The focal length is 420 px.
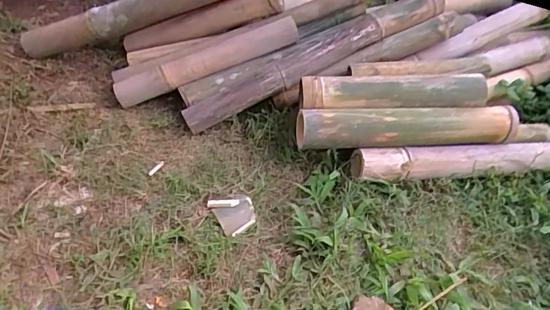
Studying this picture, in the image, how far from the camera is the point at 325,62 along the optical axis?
0.879 meters

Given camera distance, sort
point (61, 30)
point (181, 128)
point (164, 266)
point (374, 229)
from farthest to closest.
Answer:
point (61, 30)
point (181, 128)
point (374, 229)
point (164, 266)

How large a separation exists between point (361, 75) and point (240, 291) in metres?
0.467

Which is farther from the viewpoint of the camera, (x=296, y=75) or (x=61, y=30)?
(x=61, y=30)

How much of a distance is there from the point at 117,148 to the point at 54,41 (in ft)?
1.389

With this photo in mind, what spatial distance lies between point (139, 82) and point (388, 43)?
0.537 meters

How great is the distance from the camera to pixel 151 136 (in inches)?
33.48

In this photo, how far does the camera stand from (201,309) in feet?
2.039

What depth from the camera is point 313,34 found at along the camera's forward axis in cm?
93.5

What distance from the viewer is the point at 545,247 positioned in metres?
0.731

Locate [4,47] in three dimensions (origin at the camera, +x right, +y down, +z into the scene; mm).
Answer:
(-661, -263, 1046)

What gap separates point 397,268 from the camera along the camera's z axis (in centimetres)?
67.7

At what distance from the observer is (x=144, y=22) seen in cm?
95.6

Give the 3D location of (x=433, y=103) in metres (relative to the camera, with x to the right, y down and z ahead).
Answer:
(0.303, -0.098, 0.802)

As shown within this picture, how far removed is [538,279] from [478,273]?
0.101 m

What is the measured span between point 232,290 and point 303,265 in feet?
0.383

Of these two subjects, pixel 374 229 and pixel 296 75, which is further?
pixel 296 75

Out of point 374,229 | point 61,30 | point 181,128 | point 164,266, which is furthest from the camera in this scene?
point 61,30

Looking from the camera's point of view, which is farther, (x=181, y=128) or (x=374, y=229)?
(x=181, y=128)

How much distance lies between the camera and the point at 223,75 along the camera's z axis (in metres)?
0.880

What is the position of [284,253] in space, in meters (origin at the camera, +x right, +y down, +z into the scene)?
(0.015, 0.161, 0.697)

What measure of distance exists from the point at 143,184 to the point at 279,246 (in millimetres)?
266

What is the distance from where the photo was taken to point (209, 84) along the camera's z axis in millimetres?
869
